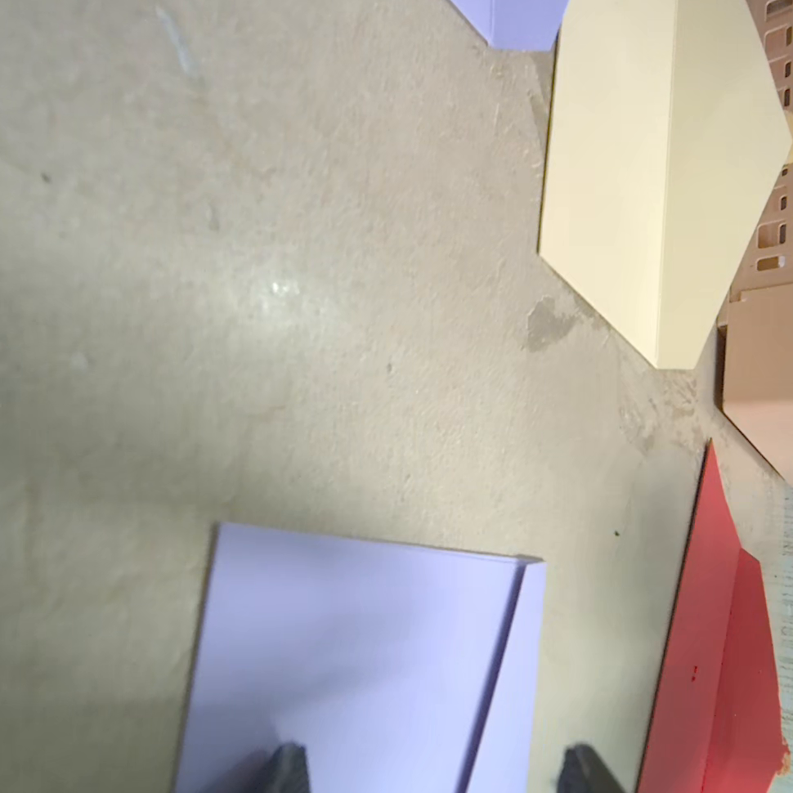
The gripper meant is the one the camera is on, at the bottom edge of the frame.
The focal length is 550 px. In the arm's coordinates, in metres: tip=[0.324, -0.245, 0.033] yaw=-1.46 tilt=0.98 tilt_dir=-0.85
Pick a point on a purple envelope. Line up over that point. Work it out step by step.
Purple envelope: at (516, 24)
Where the gripper would land: (348, 731)
Offset right in the picture ≈ 0.051 m
Offset up in the picture ≈ 0.162 m
Picture right, in the arm's axes = (cos(yaw), sin(yaw)) = (cos(-1.46), sin(-1.46)) = (0.111, -0.994)
Picture up, in the arm's axes = (-sin(yaw), cos(yaw)) = (0.994, 0.111)
Move = offset right × picture right + offset up × picture up = 0.051 × (0.111, -0.994) + 0.162 × (0.994, 0.111) = (0.167, -0.033) m
Goal = tip + move = (0.324, -0.245) + (0.167, -0.033) = (0.491, -0.278) m
Distance to move = √(0.167² + (-0.033)²) = 0.170 m
Already lined up (within 0.02 m)? 0.170 ≥ 0.02, so no
